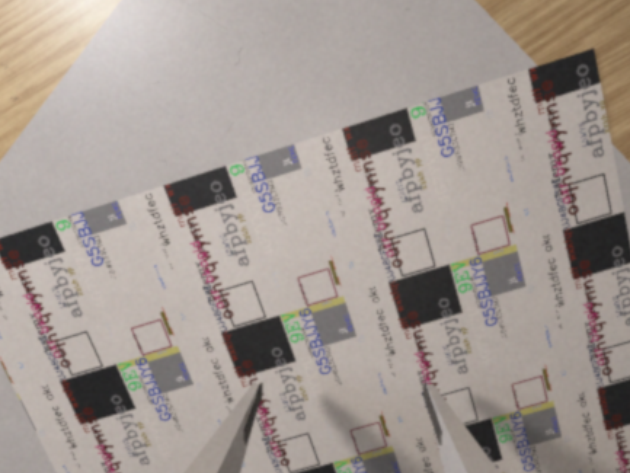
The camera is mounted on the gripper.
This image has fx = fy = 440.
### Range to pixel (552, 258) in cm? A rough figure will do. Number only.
20

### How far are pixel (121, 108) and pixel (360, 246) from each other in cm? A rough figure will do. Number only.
12

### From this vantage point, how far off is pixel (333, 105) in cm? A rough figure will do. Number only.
19

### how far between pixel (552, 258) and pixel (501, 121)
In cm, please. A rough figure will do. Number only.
7

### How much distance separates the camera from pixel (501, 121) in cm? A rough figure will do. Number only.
19

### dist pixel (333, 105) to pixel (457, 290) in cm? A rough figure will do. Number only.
10

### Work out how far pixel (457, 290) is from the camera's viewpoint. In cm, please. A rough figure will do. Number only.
20

